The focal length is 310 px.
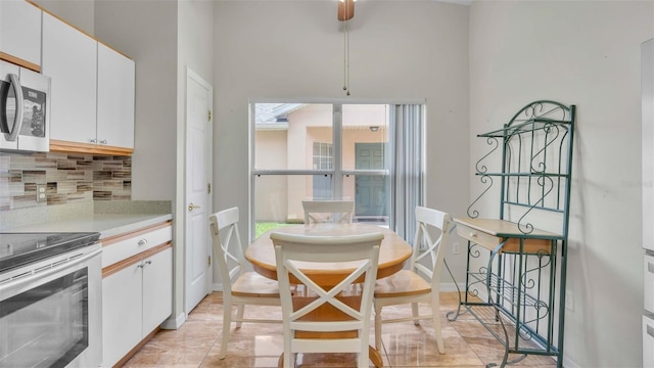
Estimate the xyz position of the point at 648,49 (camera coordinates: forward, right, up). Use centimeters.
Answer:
(133, 136, 57)

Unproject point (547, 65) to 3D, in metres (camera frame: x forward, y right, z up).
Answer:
(2.23, 1.57, 0.84)

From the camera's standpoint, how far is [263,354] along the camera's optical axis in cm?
219

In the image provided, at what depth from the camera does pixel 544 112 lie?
7.39 ft

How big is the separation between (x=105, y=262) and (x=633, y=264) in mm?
2834

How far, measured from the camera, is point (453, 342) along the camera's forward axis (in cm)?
234

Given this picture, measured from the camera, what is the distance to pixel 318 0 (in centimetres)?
336

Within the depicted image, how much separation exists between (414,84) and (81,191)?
10.6ft

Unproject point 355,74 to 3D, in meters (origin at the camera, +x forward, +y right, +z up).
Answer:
(3.41, 0.31, 1.19)

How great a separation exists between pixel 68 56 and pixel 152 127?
70 cm

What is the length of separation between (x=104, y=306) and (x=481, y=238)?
2.43 metres

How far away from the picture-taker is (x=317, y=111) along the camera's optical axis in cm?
350

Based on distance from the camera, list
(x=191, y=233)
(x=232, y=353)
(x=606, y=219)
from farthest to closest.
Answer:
(x=191, y=233) → (x=232, y=353) → (x=606, y=219)

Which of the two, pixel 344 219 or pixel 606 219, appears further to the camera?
pixel 344 219

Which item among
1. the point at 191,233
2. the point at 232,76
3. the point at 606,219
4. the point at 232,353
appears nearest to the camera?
the point at 606,219

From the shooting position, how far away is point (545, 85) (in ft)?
7.39

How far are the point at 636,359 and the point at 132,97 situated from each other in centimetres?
357

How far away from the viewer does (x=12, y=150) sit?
1.58 meters

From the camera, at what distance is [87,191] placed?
244cm

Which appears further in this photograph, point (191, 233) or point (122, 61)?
point (191, 233)

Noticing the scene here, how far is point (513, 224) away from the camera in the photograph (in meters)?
2.40

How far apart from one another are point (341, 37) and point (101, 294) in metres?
3.09
